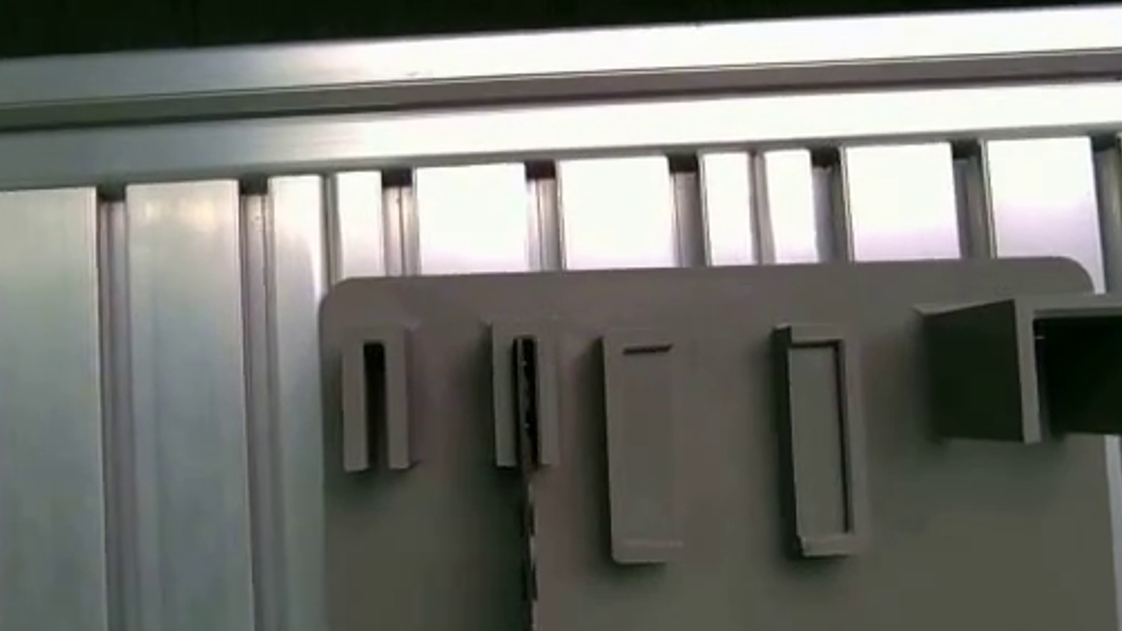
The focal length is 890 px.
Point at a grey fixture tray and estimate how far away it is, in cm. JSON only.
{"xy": [835, 596], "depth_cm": 22.9}
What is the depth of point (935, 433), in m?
0.23
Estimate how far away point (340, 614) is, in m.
0.23
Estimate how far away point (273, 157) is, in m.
0.24
